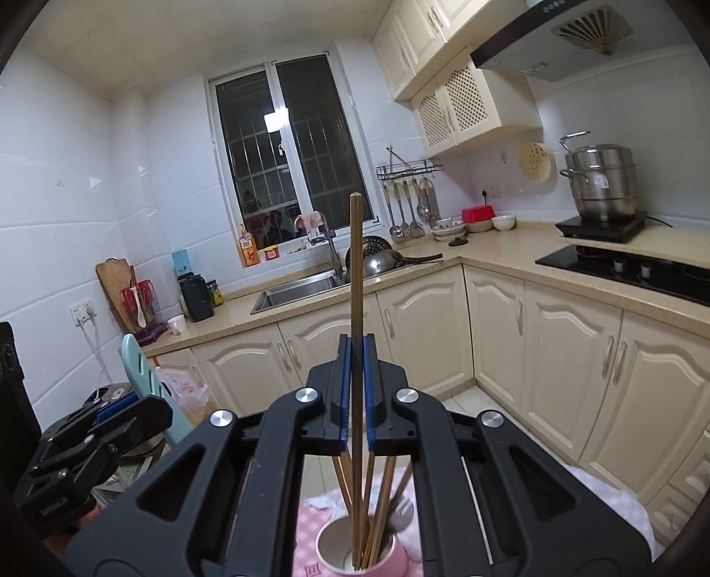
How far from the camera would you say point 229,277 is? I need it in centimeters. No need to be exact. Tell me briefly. 154 cm.
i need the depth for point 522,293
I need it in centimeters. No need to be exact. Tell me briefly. I'd estimate 84 cm.
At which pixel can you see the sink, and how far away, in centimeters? 301,284, 146 cm
